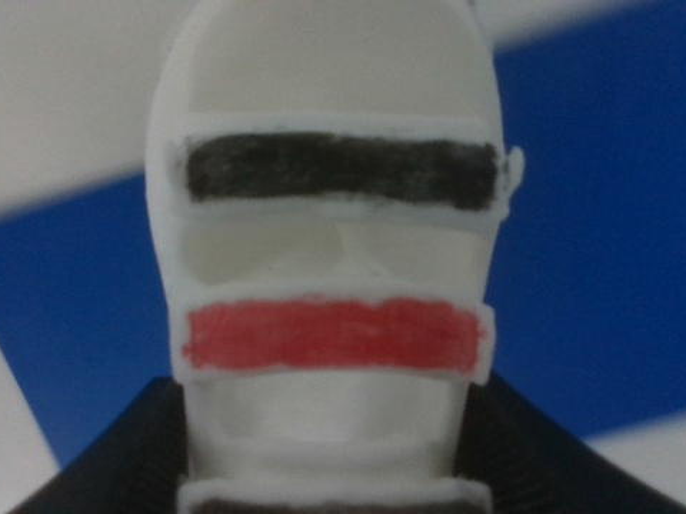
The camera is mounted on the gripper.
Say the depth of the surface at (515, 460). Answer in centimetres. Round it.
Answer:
9 centimetres.
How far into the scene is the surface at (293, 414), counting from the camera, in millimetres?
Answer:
87 millimetres.
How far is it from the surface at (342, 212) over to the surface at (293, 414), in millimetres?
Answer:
28 millimetres.
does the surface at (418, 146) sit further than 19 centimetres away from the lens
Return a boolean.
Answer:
False
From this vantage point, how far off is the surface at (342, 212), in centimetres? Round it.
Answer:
9 centimetres.
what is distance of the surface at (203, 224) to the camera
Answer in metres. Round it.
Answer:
0.09 metres.
